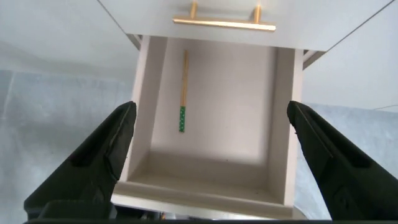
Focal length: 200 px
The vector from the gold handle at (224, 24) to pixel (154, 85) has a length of 30 cm.
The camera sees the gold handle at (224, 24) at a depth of 30 cm.
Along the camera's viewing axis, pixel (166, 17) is 32 cm out.
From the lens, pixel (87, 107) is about 99 cm away.
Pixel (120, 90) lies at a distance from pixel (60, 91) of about 31 cm.
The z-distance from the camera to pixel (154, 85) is 55 cm.
